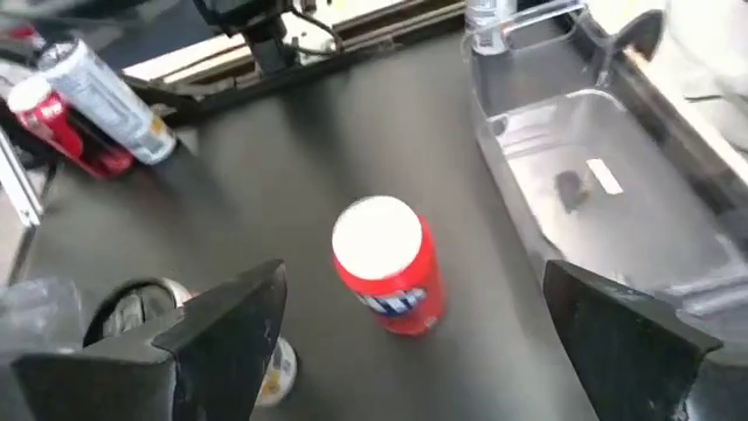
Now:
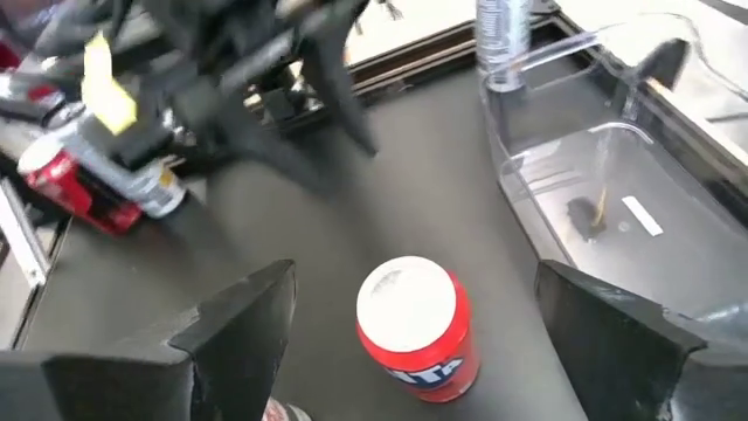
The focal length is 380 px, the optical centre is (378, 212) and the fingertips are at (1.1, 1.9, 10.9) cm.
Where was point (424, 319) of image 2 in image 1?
[392, 250]
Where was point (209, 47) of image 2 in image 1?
out of view
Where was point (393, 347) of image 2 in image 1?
[364, 275]
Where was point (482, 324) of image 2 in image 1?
[448, 262]
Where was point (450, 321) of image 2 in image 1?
[416, 253]
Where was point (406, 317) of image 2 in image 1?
[376, 248]
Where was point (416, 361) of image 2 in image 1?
[384, 289]
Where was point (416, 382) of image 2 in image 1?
[386, 312]
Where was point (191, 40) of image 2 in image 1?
out of view
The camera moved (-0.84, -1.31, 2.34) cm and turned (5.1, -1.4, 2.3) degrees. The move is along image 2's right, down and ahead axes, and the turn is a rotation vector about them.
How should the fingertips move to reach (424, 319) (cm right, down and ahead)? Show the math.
Match in image 1: (392, 250)
Lens distortion: small
With the camera's turn undone = (392, 250) rotated by (-5.1, 1.4, -2.3) degrees = (404, 284)
Parallax in y = 284 - 319 = -35 px
Pixels from centre = 284 - 212 = 72 px
Depth = (focal length * move down - pixels from centre * move ahead) / parallax = (380 * (-1.31) - 72 * 2.34) / (-35) = (-497.8 - 168.48) / (-35) = -666.28 / (-35) = 19.0 cm
Right of the camera = (x - centre x) * depth / focal length = (424 - 378) * 19.0 / 380 = 2.3 cm
Down from the camera = (y - centre y) * depth / focal length = (319 - 212) * 19.0 / 380 = 5.3 cm
Offset = (right, down, depth) - fingertips = (2.3, 5.3, 19.0) - (1.1, 1.9, 10.9) = (1.2, 3.4, 8.1) cm
Between the fingers? no
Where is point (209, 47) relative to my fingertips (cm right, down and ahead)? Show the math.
Match in image 1: out of view, so can't triangulate
Depth by eye ~ 18.9 cm
Right of the camera = (x - centre x) * depth / focal length = (209 - 378) * 18.9 / 380 = -8.4 cm
Down from the camera = (y - centre y) * depth / focal length = (47 - 212) * 18.9 / 380 = -8.2 cm
Offset = (right, down, depth) - fingertips = (-8.4, -8.2, 18.9) - (1.1, 1.9, 10.9) = (-9.5, -10.1, 8.0) cm
Between the fingers? no
